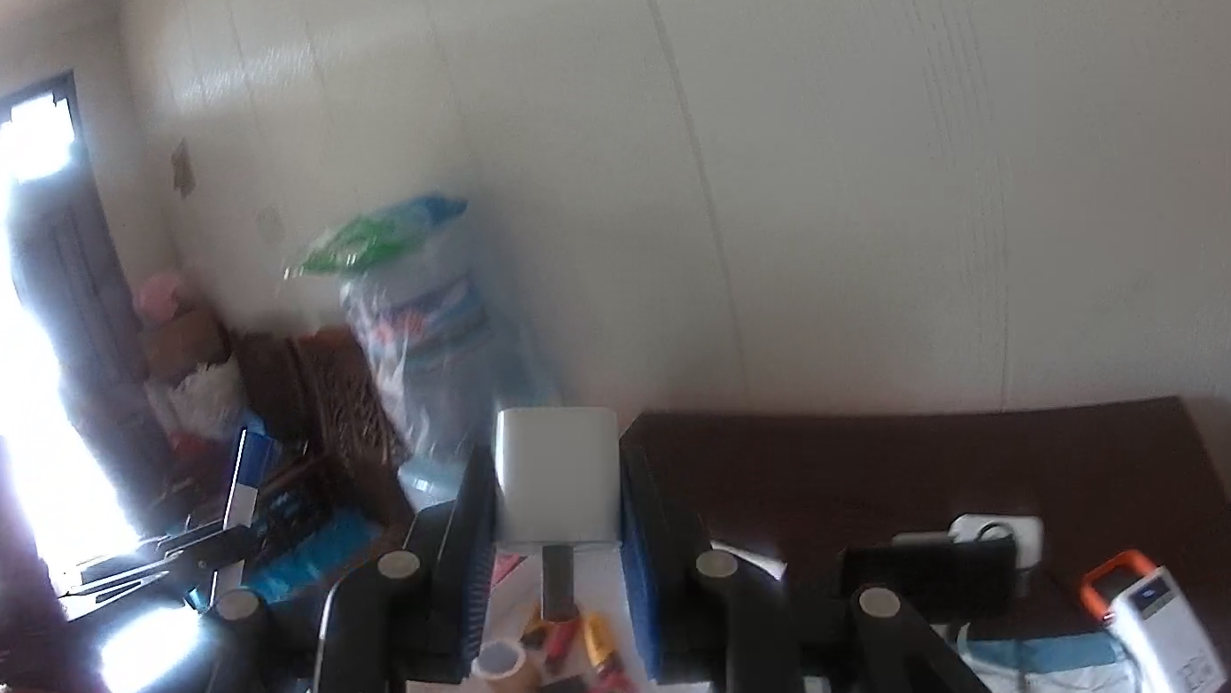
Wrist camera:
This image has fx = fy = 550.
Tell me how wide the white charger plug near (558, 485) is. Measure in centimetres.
2.5cm
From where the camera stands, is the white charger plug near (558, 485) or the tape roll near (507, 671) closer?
the white charger plug
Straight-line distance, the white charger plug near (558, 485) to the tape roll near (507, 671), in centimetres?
40.1cm
